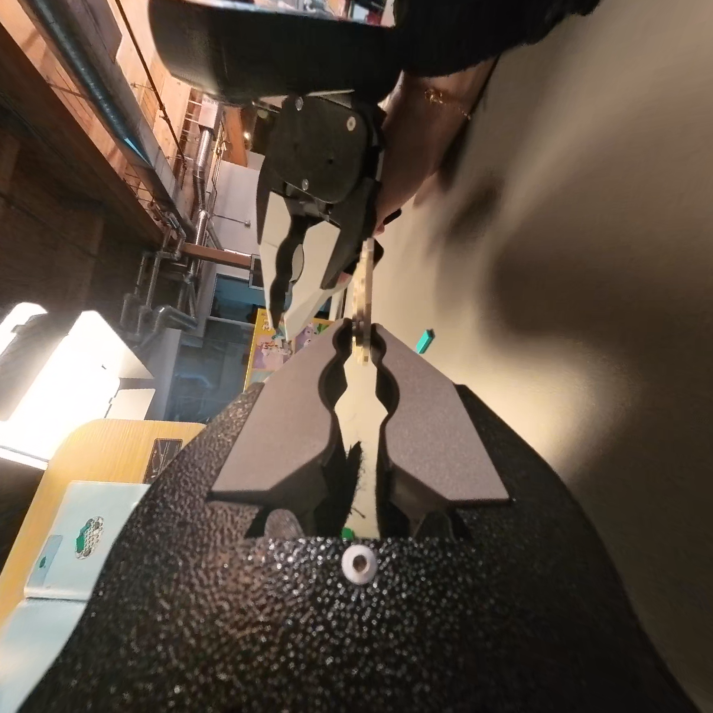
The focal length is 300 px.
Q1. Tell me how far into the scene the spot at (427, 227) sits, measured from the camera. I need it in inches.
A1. 9.1in.

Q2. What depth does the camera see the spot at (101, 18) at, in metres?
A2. 2.339m.

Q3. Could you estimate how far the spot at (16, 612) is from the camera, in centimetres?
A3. 34.0cm.

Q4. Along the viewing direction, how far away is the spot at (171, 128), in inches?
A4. 166.8in.

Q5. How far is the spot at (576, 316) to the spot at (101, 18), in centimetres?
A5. 402.7cm.

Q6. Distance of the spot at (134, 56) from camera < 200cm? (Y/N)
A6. N.

